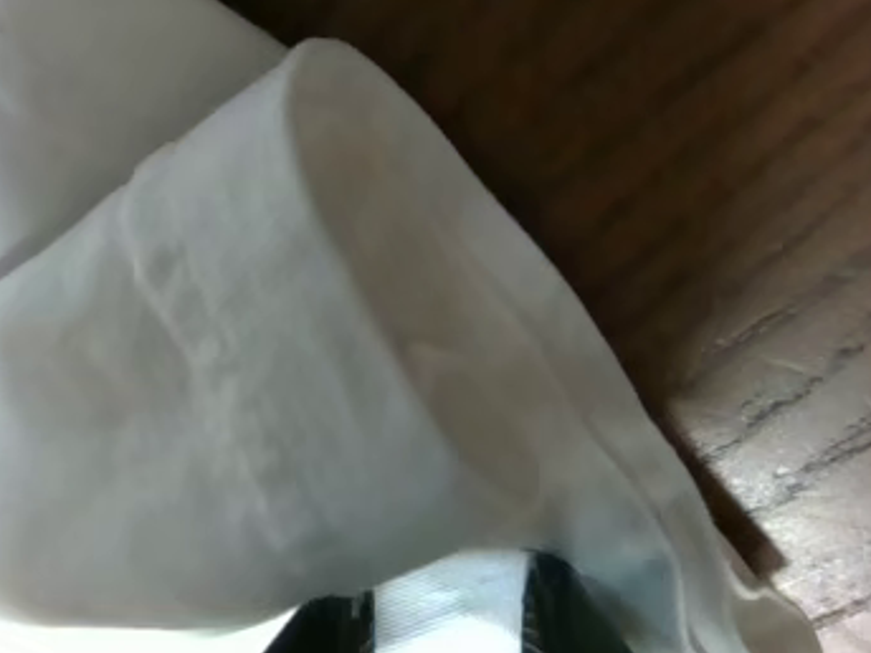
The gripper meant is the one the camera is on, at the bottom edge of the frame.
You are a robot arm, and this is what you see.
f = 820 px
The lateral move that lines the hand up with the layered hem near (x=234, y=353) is 0.022 metres left.
